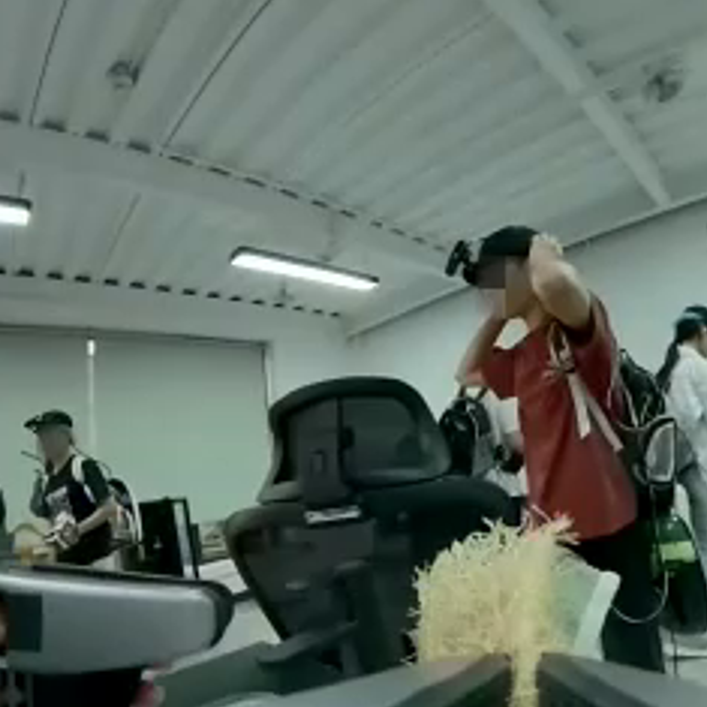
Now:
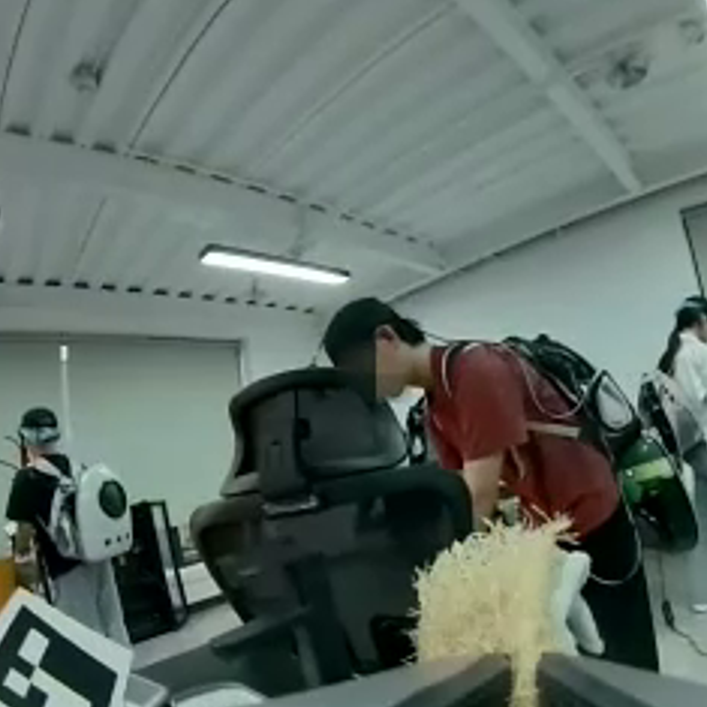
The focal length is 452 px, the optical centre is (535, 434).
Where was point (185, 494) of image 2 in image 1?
[207, 497]
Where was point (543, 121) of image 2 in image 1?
[576, 133]
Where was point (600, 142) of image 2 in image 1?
[631, 156]
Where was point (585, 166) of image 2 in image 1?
[616, 180]
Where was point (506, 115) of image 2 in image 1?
[540, 127]
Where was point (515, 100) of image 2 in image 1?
[550, 112]
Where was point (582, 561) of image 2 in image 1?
[610, 579]
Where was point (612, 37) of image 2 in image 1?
[648, 51]
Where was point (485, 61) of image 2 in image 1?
[521, 73]
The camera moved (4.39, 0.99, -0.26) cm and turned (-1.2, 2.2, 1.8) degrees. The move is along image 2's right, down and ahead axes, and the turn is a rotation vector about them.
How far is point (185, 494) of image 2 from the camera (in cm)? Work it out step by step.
Match in image 1: (207, 497)
Lens distortion: too large to triangulate
Depth: about 354.9 cm
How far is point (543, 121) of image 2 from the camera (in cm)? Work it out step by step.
Match in image 1: (576, 133)
Lens distortion: too large to triangulate
Depth: about 242.5 cm
